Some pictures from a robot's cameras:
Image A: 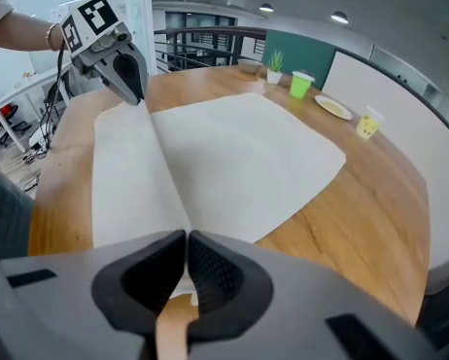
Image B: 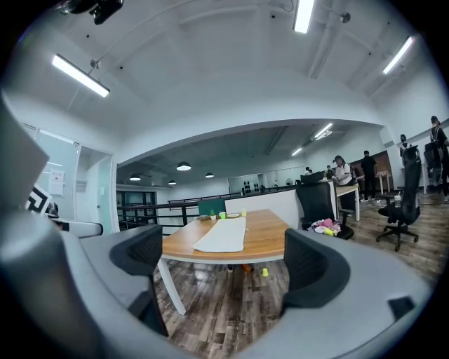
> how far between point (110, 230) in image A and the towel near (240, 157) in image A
21.4 centimetres
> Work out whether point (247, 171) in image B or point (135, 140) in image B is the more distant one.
Point (247, 171) in image B
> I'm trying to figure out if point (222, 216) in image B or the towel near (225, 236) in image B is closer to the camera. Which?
The towel near (225, 236) in image B
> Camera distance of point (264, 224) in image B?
82.3 centimetres
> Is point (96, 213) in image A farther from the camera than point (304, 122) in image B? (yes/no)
No
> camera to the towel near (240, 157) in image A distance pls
24.1 centimetres
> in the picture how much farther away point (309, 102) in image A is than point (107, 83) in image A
29.1 centimetres
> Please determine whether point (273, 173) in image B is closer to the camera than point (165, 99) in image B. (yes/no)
No
